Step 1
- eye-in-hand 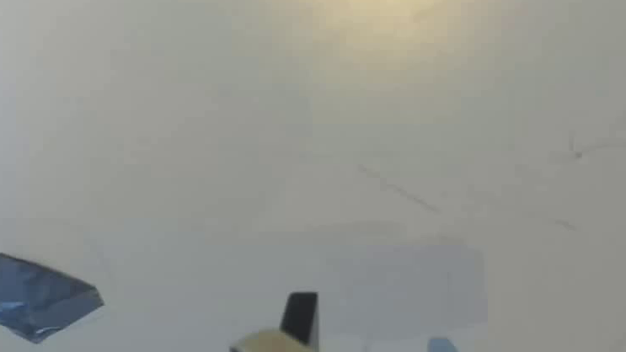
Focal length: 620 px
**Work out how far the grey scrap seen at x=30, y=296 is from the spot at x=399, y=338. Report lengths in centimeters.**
18.0 cm.

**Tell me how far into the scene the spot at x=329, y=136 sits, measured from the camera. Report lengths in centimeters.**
25.2 cm.

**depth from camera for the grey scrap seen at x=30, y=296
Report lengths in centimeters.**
30.6 cm.

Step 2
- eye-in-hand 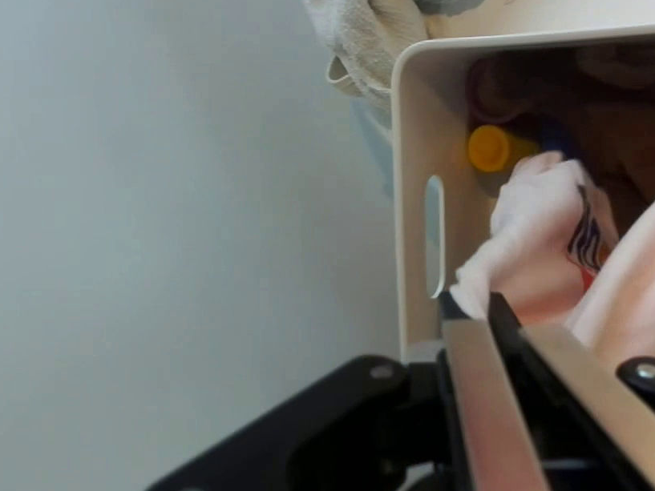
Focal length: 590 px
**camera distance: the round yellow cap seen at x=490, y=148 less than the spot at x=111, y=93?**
Yes.

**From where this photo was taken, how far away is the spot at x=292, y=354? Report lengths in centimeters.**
82.7 cm.

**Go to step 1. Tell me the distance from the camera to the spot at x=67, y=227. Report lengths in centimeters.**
29.6 cm.

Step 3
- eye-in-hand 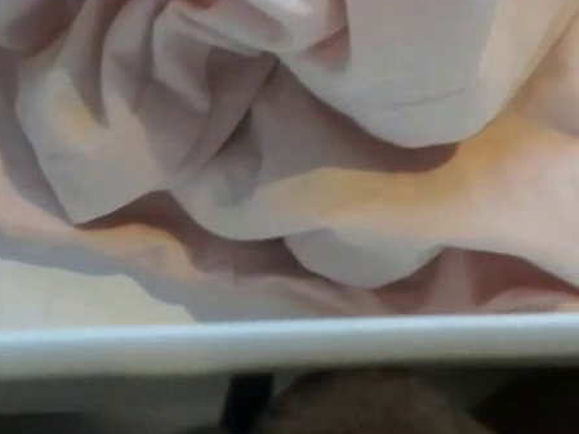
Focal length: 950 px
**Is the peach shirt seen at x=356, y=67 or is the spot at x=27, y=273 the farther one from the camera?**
The spot at x=27, y=273.

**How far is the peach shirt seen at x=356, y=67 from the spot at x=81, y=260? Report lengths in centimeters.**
10.6 cm.

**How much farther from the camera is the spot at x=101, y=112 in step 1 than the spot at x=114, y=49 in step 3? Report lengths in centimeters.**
5.9 cm.

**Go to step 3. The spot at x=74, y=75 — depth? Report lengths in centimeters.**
23.5 cm.

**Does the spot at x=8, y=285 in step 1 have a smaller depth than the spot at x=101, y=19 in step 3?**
No.

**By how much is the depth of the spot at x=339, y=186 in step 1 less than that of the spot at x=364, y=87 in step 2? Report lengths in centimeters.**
27.2 cm.

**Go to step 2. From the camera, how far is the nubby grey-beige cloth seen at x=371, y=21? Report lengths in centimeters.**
48.2 cm.

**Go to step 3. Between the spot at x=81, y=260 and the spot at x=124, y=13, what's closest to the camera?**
The spot at x=124, y=13.

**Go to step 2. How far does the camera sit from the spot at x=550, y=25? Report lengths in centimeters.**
46.6 cm.

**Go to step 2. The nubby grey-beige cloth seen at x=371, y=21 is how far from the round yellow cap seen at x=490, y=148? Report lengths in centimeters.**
14.4 cm.

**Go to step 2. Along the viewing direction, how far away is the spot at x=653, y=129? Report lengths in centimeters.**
41.3 cm.

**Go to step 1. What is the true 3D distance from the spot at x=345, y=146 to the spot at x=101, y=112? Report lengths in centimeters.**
11.3 cm.

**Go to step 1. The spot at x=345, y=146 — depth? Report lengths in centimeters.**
25.0 cm.

